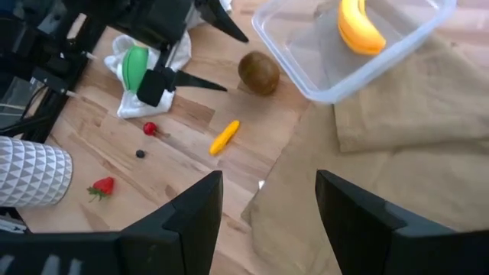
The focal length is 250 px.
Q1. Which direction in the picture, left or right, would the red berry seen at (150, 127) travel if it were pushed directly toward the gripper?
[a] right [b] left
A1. [a] right

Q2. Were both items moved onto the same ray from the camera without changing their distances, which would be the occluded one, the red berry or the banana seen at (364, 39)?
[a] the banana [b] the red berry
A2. [b] the red berry

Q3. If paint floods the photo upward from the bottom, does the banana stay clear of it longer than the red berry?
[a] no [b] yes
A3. [b] yes

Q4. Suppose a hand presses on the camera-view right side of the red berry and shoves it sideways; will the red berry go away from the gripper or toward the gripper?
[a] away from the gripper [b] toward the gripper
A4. [a] away from the gripper

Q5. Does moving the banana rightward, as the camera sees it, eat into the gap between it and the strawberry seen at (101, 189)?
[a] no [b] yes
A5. [a] no

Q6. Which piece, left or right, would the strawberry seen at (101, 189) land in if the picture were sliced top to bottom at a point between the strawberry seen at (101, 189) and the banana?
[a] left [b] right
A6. [a] left

